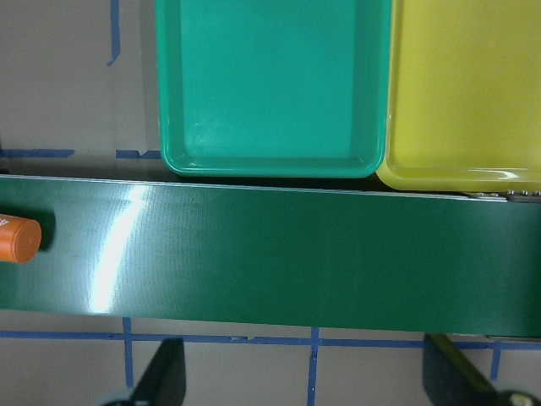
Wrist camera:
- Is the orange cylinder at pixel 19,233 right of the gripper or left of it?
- Left.
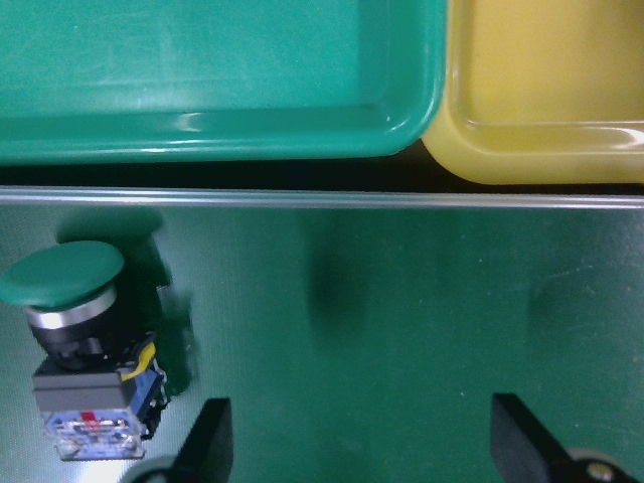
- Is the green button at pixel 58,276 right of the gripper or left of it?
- Left.
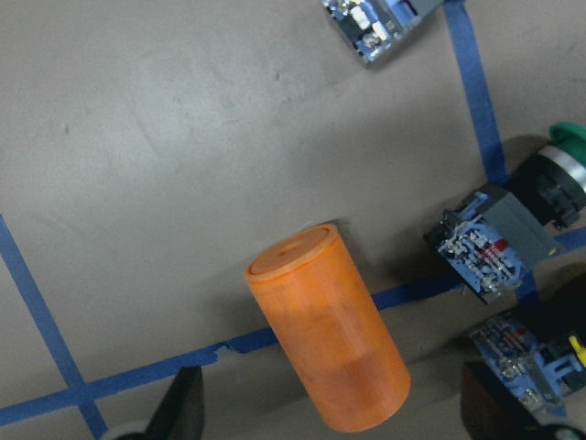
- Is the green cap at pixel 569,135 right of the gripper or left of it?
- Right.
